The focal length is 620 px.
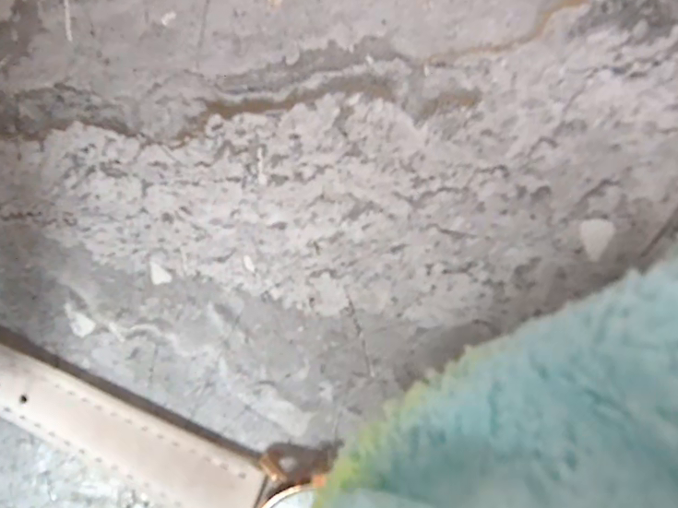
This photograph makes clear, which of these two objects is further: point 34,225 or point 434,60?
point 34,225

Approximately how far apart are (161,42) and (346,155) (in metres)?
0.041

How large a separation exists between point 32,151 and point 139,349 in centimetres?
4.3

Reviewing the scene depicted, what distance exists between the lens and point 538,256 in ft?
0.334

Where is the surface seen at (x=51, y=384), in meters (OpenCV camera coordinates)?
(-0.057, 0.024, 0.126)

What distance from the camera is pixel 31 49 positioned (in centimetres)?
12.4

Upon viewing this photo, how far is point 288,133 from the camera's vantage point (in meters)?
0.112

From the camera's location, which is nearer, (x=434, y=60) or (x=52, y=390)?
(x=434, y=60)

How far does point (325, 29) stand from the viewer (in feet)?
0.358

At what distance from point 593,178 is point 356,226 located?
4.0cm

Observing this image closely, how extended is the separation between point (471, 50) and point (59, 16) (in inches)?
3.16

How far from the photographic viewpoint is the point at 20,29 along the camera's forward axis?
0.408 feet

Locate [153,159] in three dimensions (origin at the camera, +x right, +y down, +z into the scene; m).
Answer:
(-0.035, -0.017, 0.118)

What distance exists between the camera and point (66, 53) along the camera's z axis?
122 millimetres

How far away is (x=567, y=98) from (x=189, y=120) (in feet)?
0.221

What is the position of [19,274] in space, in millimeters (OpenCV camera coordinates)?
(-64, 4, 127)

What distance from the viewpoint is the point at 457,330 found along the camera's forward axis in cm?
10.6

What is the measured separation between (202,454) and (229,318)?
0.081 feet

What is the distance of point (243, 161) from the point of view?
4.48 inches

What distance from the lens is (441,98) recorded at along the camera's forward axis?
4.12 inches
